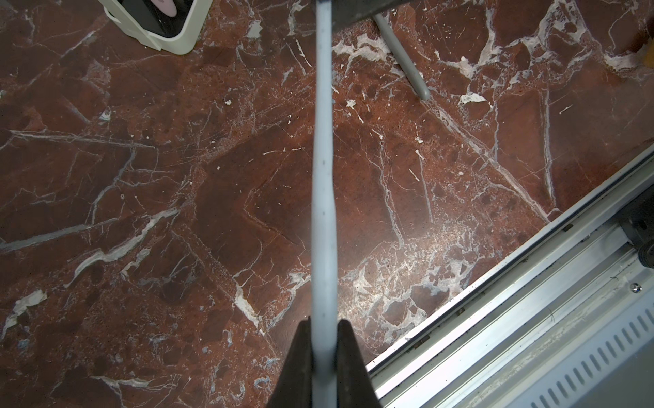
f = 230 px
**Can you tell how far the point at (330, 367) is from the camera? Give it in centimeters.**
7.4

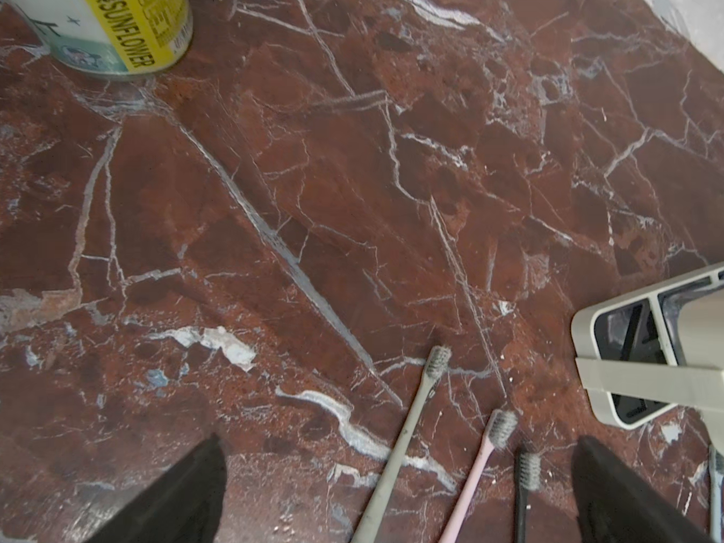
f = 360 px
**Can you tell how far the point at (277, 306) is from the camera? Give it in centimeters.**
22.4

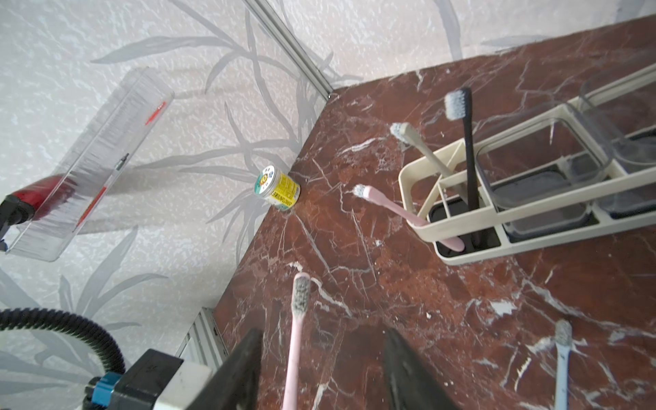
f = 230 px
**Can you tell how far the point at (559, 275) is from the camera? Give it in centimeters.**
23.1

